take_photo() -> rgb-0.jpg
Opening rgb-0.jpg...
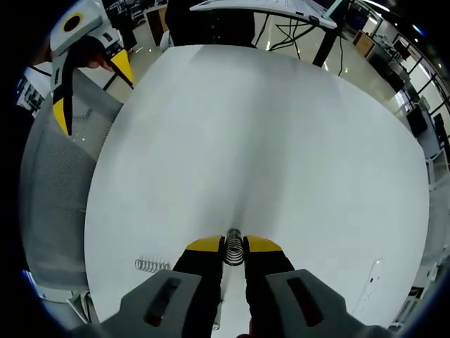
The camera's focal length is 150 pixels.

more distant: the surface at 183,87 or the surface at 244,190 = surface at 183,87
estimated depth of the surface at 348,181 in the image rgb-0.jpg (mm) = 190
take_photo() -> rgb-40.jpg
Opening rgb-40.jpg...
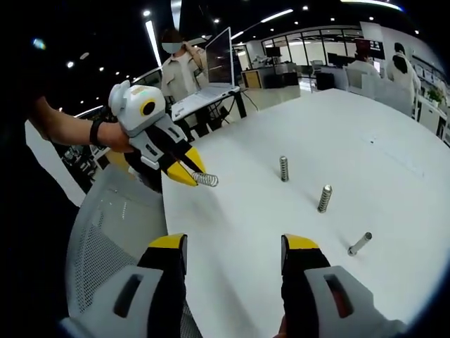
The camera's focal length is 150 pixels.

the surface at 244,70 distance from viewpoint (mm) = 4737
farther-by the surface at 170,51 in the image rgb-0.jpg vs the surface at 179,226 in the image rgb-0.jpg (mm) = 108
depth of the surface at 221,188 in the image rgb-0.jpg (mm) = 187
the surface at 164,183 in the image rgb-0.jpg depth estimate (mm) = 187
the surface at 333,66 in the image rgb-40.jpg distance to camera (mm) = 2923
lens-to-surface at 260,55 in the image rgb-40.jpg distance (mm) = 4142
